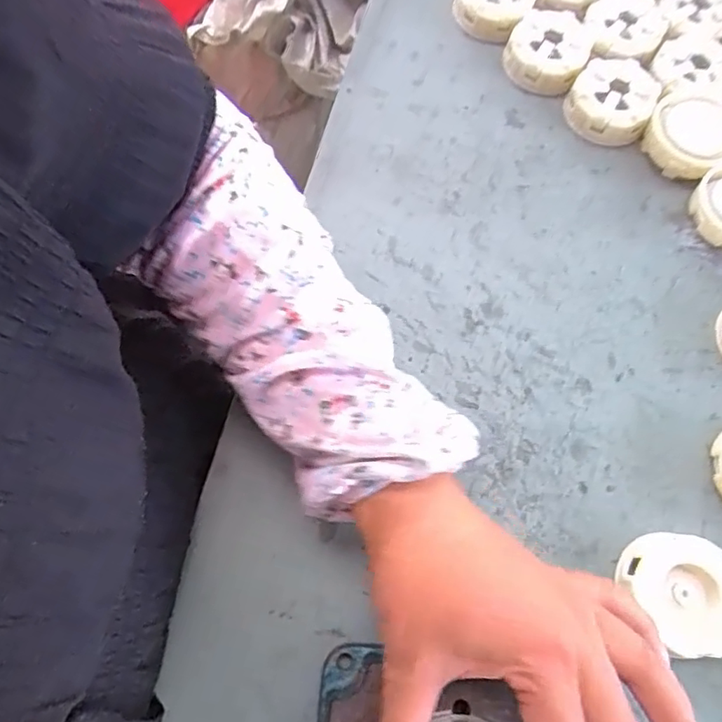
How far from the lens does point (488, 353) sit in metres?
0.355

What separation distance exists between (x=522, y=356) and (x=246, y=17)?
42.8 centimetres

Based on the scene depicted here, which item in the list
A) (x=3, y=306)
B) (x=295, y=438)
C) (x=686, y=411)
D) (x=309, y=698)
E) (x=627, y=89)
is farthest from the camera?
(x=627, y=89)

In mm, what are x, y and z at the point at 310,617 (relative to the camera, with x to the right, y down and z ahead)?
(-28, 140, 300)

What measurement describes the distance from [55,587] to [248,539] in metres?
0.137

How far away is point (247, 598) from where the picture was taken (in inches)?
11.78

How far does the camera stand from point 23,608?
6.81 inches

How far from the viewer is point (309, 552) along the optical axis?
31.1 cm

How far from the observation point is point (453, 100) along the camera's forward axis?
0.419 meters

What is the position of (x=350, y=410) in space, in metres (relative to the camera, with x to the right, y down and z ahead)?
(-0.005, 0.022, 0.248)

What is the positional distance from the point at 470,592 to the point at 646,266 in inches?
10.97

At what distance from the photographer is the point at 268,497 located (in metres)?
0.323

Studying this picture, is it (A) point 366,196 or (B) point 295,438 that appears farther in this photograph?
(A) point 366,196

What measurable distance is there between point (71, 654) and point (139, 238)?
0.163 metres

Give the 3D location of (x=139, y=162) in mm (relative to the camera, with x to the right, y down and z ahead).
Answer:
(-89, -80, 222)

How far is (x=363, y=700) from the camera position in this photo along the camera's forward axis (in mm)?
260

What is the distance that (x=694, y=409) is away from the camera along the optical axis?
0.352m

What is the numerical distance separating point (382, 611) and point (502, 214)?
27.9 centimetres

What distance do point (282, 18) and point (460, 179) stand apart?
267 millimetres

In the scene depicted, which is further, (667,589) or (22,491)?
(667,589)

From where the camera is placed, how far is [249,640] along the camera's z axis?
292mm

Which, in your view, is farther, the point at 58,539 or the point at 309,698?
the point at 309,698

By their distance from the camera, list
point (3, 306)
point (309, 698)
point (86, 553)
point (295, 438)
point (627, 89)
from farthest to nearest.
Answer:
point (627, 89) → point (309, 698) → point (295, 438) → point (86, 553) → point (3, 306)
